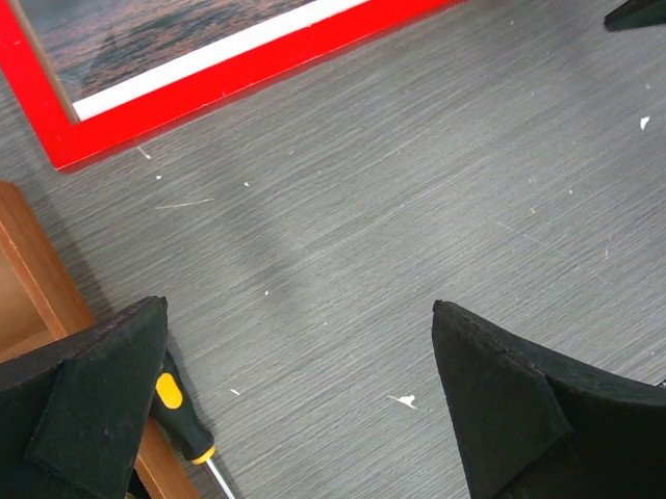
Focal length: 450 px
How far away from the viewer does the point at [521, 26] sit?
13.1 inches

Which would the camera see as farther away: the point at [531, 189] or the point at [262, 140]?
the point at [531, 189]

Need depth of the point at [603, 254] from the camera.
14.0 inches

